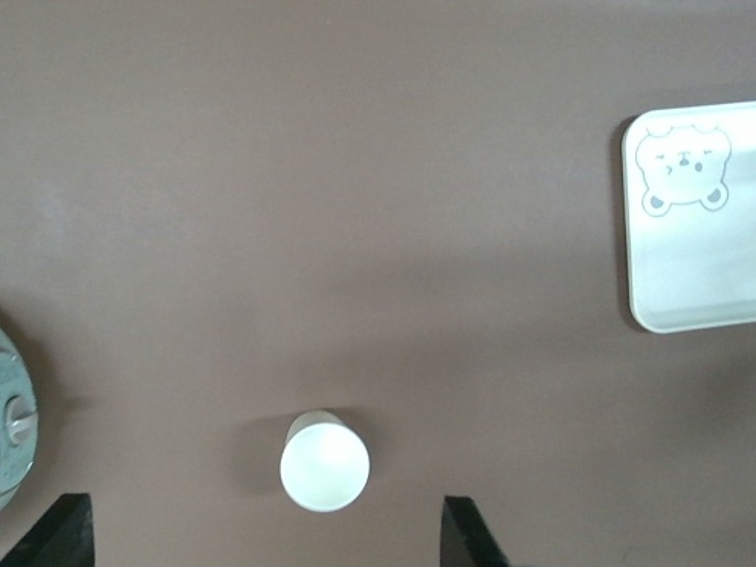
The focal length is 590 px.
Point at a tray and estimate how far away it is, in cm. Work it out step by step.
Location: (704, 171)
Endpoints: (704, 108), (714, 326)
Size in pixels = sqrt((714 - 704)^2 + (326 - 108)^2) = 218 px
Physical size: about 22.2 cm
Depth = focal length * physical size / size in pixels = 590 * 22.2 / 218 = 60.1 cm
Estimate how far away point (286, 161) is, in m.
0.565
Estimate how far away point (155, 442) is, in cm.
58.0
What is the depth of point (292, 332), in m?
0.581
